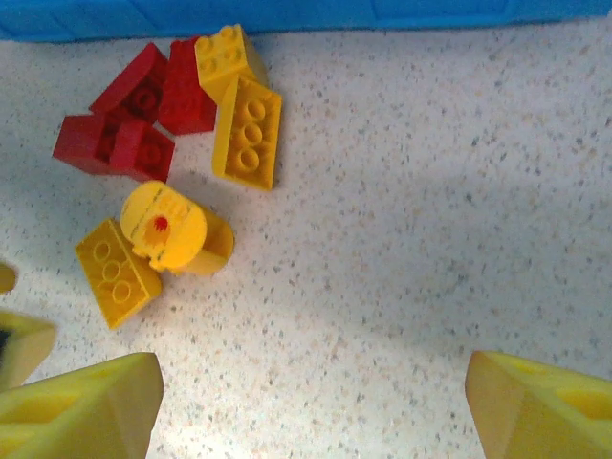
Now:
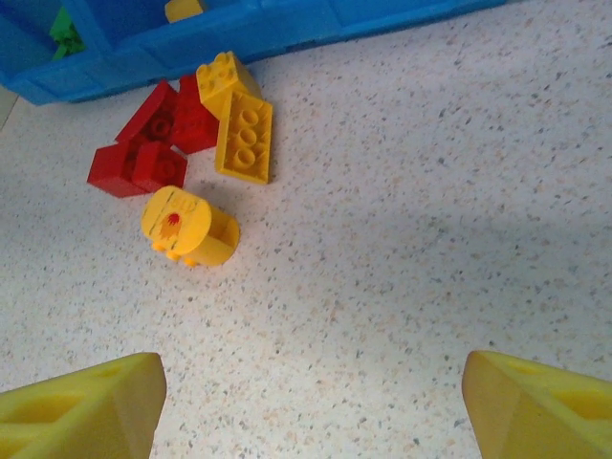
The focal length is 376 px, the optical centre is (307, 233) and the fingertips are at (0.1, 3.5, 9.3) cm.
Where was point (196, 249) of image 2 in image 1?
[186, 264]
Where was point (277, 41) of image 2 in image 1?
[295, 19]
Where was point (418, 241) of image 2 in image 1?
[434, 285]
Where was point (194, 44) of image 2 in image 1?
[192, 3]
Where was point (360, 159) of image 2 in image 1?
[378, 178]
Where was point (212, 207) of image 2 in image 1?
[207, 216]
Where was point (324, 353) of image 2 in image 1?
[322, 391]
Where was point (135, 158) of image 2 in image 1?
[113, 135]
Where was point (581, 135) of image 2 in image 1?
out of view
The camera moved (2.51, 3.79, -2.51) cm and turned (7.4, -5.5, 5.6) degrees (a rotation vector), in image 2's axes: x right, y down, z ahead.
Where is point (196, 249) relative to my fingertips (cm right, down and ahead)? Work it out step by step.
In image 1: (186, 264)
Lens distortion: small
With the camera's turn undone = (186, 264) rotated by (-7.4, 5.5, -5.6) degrees = (229, 322)
Shift in y = 322 − 249 = 73 px
Pixels from centre = 322 − 233 = 89 px
Depth = (focal length × move down − pixels from centre × move ahead) / shift = (376 × 3.79 − 89 × (-2.51)) / 73 = (1425.04 − (-223.39)) / 73 = 1648.43 / 73 = 22.6 cm
Right of the camera = (x − centre x) × depth / focal length = (196 − 307) × 22.6 / 376 = -6.7 cm
Down from the camera = (y − centre y) × depth / focal length = (249 − 233) × 22.6 / 376 = 1.0 cm
Offset = (right, down, depth) − fingertips = (-6.7, 1.0, 22.6) − (0.1, 3.5, 9.3) = (-6.8, -2.5, 13.3) cm
Would closing now pinch that exact spot? no
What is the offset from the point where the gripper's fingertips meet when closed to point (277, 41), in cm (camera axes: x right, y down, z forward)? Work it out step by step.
In image 1: (295, 19)
Lens distortion: small
With the camera's turn undone = (295, 19) rotated by (-7.4, 5.5, -5.6) degrees = (313, 80)
Shift in y = 80 − 41 = 39 px
Pixels from centre = 80 − 233 = -153 px
Depth = (focal length × move down − pixels from centre × move ahead) / shift = (376 × 3.79 − (-153) × (-2.51)) / 39 = (1425.04 − 384.03) / 39 = 1041.01 / 39 = 26.7 cm
Right of the camera ≈ -2.1 cm
Down from the camera ≈ -13.8 cm
Offset = (right, down, depth) − fingertips = (-2.1, -13.8, 26.7) − (0.1, 3.5, 9.3) = (-2.2, -17.3, 17.4) cm
Would closing now pinch that exact spot? no
